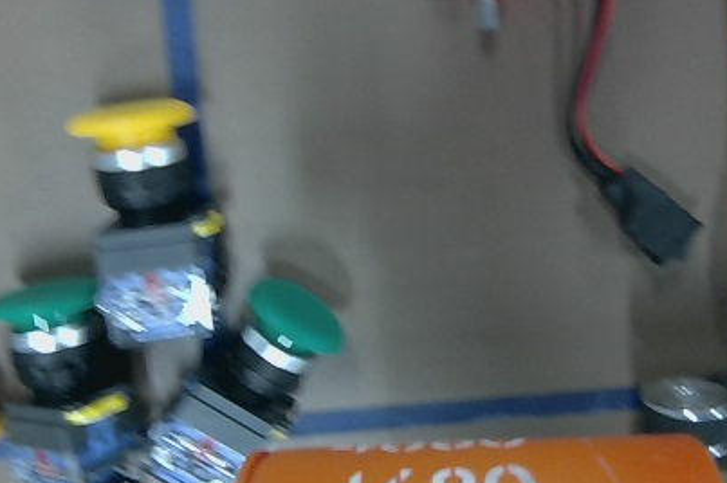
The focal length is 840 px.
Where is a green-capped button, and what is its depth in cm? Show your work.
Position in the image: (293, 318)
Edges: (251, 290), (339, 349)
Span in the image = √((339 − 251)² + (349 − 290)²) = 106 px
Actual span ≈ 3.6 cm
Depth = focal length × actual span / span in the image = 840 × 3.6 / 106 = 28.5 cm
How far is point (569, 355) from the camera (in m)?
0.32
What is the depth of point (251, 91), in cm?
29.2
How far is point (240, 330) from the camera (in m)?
0.29
